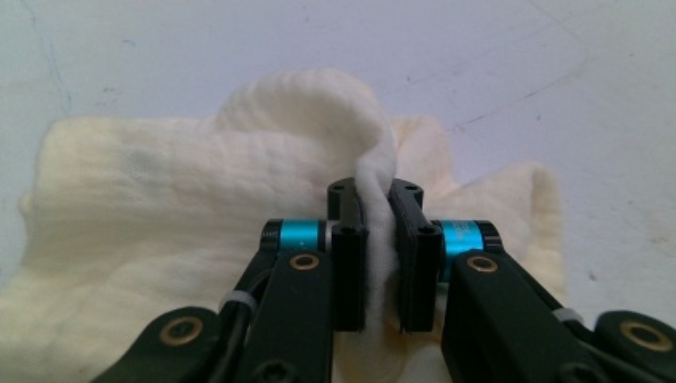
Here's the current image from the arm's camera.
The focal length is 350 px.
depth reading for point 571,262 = 13.9 cm
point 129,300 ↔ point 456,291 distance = 8.6 cm
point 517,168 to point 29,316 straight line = 17.8 cm
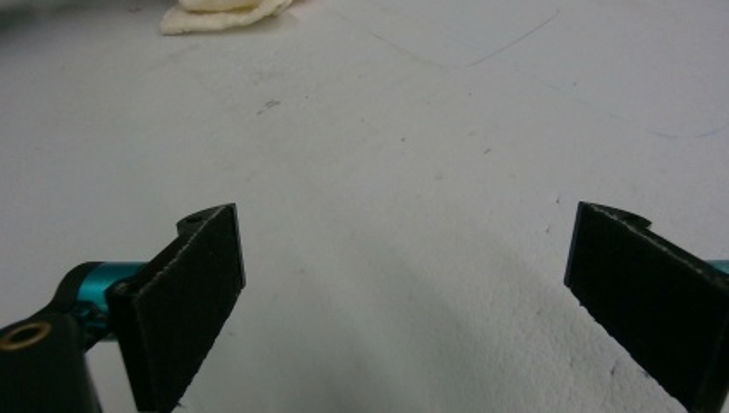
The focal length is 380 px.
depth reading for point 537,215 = 16.8 cm
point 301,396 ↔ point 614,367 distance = 10.7 cm
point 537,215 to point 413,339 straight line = 8.2 cm
